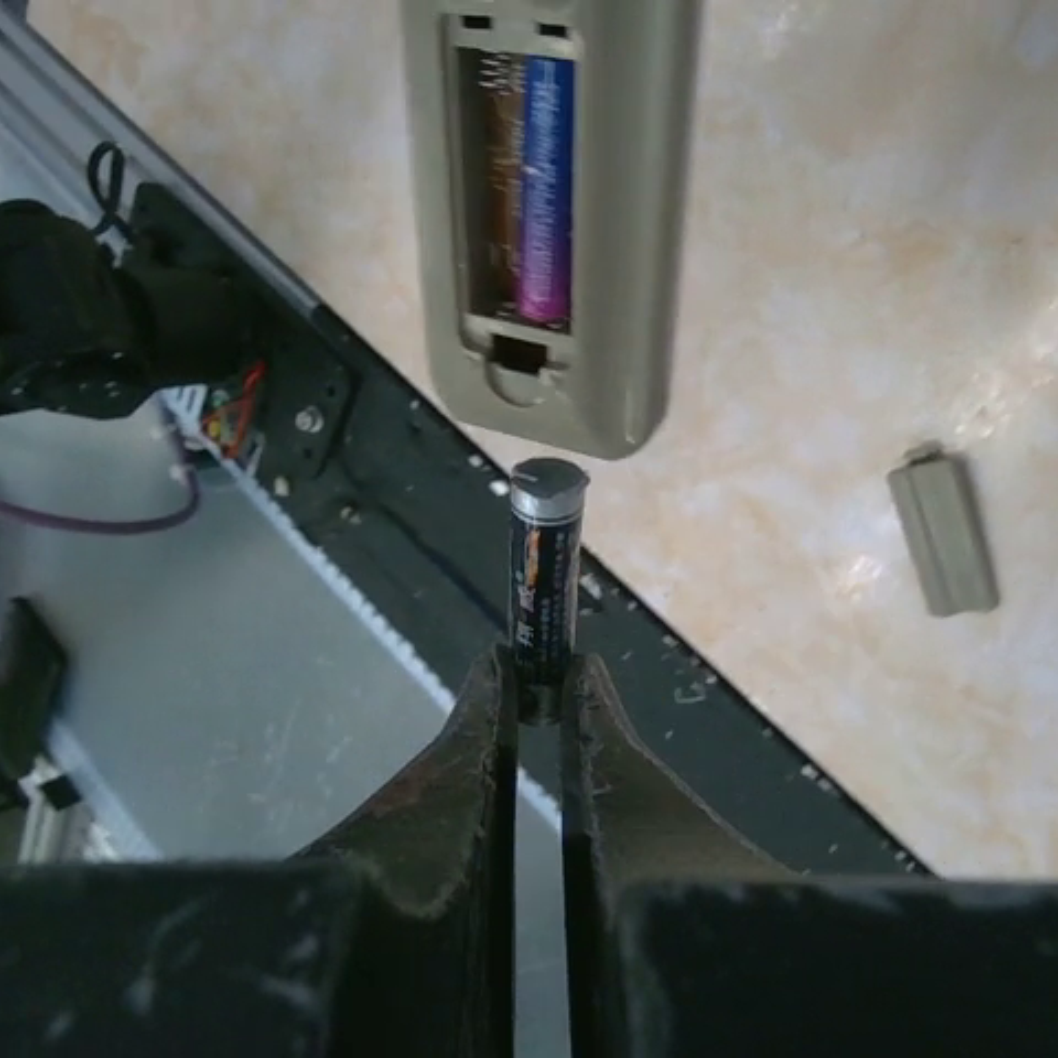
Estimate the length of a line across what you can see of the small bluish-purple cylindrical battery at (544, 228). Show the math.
True size: about 4.3 cm
Edges: (543, 325), (547, 58)
Size in the image = sqrt((547 - 543)^2 + (325 - 58)^2) = 267 px
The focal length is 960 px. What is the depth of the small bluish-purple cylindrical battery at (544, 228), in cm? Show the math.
Depth = focal length * true size / size in the image = 960 * 4.3 / 267 = 15.5 cm
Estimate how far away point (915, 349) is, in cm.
32.5
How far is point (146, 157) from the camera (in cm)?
54.6
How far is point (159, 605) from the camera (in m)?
0.639
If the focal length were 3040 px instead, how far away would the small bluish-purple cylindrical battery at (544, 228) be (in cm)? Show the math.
Depth = focal length * true size / size in the image = 3040 * 4.3 / 267 = 49.0 cm
